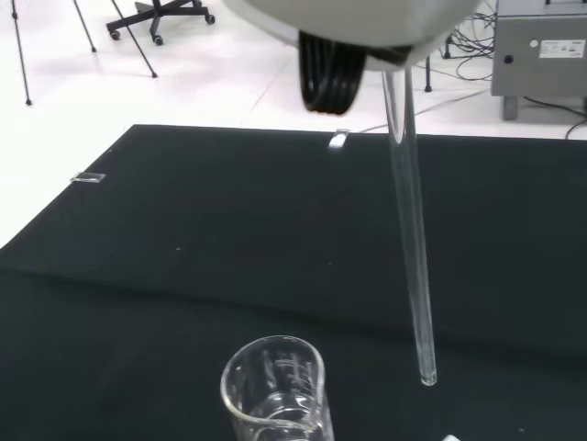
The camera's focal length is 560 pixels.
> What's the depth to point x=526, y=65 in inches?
77.0 inches.
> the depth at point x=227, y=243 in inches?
25.1 inches.
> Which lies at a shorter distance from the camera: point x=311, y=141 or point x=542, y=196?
Point x=542, y=196.
